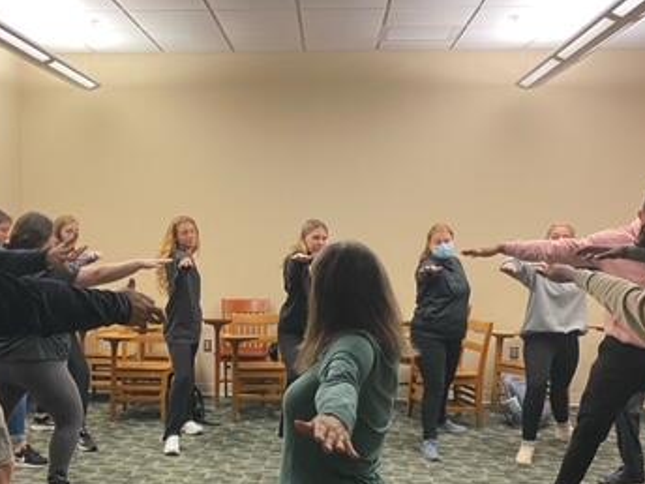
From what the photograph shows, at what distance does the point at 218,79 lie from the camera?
26.7ft

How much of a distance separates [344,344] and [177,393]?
399cm

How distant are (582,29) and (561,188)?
2.45 meters

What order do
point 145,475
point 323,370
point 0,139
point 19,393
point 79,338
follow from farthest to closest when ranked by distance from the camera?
point 0,139, point 79,338, point 145,475, point 19,393, point 323,370

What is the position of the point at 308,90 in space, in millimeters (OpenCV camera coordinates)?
(-143, -1402, 8176)

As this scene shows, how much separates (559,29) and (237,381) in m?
3.92

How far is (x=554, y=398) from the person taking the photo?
602cm

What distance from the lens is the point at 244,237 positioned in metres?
8.16

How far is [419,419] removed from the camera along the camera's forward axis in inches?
277

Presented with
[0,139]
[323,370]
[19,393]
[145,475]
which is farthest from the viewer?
[0,139]

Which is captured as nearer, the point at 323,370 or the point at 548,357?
the point at 323,370

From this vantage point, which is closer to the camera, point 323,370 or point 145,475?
point 323,370

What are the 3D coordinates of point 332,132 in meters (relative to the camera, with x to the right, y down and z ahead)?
(0.09, -1.02, 8.19)

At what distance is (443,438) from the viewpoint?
21.0ft

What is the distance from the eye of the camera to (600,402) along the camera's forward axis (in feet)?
13.4

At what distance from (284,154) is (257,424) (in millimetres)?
2721

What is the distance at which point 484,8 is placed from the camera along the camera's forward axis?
6.62m

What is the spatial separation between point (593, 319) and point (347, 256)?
6.48 metres

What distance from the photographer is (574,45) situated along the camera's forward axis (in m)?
6.32

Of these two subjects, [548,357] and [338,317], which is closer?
[338,317]

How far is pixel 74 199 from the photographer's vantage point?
816 centimetres

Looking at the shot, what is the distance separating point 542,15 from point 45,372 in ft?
15.8

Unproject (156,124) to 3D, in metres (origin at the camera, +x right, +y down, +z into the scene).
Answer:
(-1.58, -1.11, 8.14)
